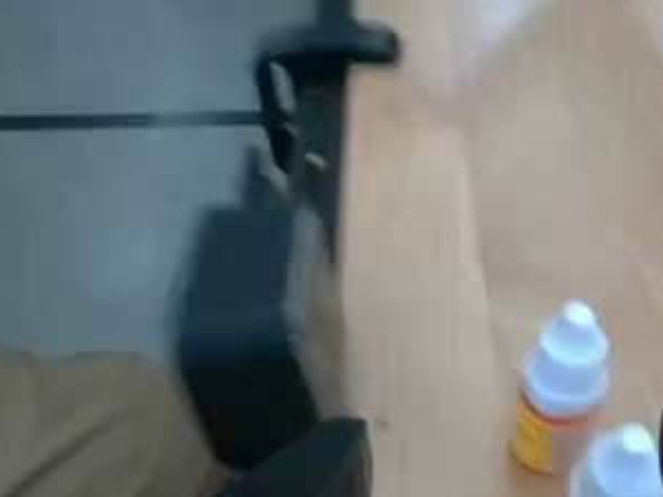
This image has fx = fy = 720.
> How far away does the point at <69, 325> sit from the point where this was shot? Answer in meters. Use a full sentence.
From where the picture was taken, the point at <69, 325> is about 1.319 meters away.
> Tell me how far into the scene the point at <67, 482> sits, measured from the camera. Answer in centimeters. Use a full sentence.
The camera sees the point at <67, 482> at a depth of 44.1 centimeters.
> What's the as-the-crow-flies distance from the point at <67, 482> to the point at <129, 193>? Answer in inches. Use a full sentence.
The actual distance between the point at <67, 482> and the point at <129, 193> is close to 47.5 inches.
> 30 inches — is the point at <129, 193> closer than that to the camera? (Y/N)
N
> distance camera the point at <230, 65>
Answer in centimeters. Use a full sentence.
The distance between the lens and the point at <230, 65> is 198.3 centimeters.
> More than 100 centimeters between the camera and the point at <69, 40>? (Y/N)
Y
